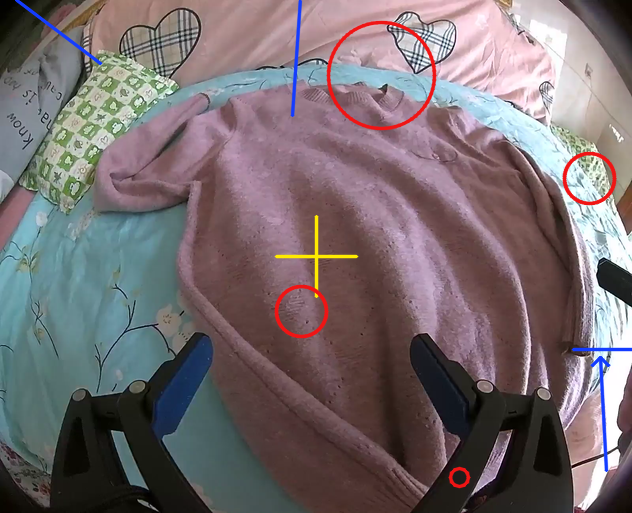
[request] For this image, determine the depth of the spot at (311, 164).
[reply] 26.6 cm
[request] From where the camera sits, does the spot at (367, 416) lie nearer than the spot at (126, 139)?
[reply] yep
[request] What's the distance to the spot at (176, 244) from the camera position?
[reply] 21.6 cm
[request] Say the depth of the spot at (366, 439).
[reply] 12.4 cm
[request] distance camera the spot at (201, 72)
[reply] 38.8 cm
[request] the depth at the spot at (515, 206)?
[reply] 23.8 cm
